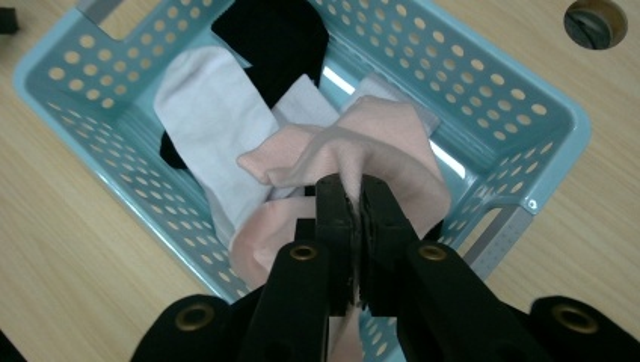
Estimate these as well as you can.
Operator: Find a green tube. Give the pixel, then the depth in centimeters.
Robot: No green tube visible
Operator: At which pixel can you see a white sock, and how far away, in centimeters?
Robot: (204, 113), 27.0 cm
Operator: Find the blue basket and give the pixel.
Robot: (530, 144)
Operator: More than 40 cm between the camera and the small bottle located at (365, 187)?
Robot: Not in view
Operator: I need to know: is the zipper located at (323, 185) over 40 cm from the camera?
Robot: Zipper not visible
